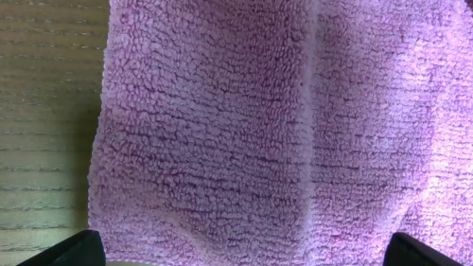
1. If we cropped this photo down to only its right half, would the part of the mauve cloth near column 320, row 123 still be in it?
yes
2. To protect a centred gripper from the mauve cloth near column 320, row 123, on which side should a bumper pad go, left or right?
right
